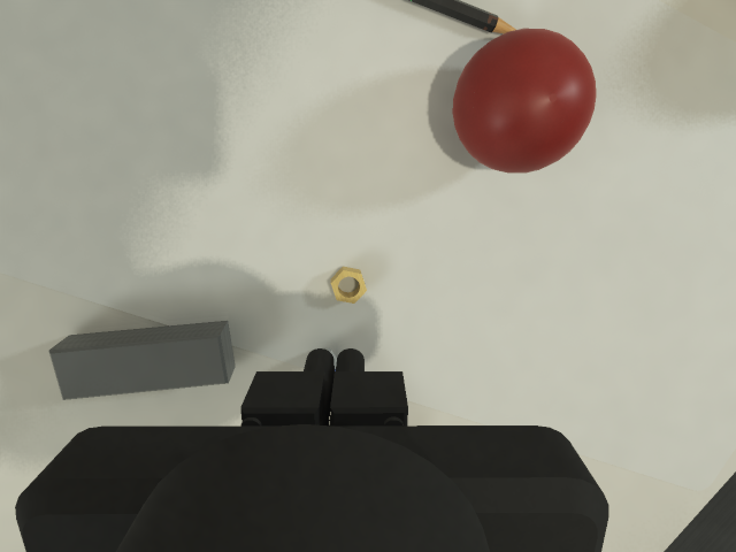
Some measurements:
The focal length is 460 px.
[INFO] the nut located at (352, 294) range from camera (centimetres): 23
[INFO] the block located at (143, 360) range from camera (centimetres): 22
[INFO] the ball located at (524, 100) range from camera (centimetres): 17
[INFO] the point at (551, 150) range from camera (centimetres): 18
